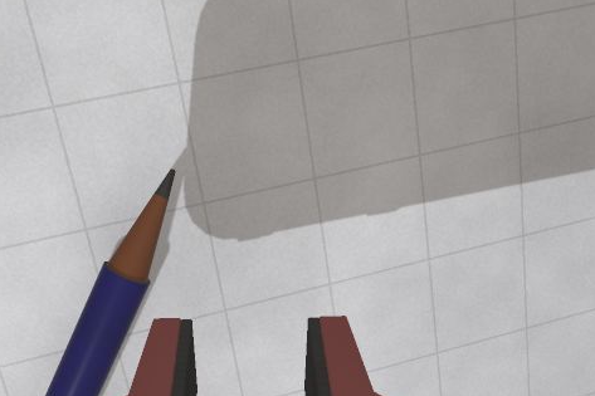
Operator: What's the approach-axis offset to the marker from the fingertips (mm)?
Robot: 21 millimeters
Operator: Which way is the marker from the fingertips, left or right, and how far (mm)?
Robot: 34 millimeters to the left
Operator: Tell me how far the end effector's fingertips are from point (171, 143). Report lengths in mm.
Robot: 58 millimeters
Operator: Should the hand be moved left or right to match up with point (516, 87)?
Robot: Right
Operator: How far past the fingertips, in the pointing direction, is point (516, 87) (mm)?
Robot: 71 millimeters
Operator: Looking down from my wrist, is point (340, 185) off to my left? True or false?
Robot: False
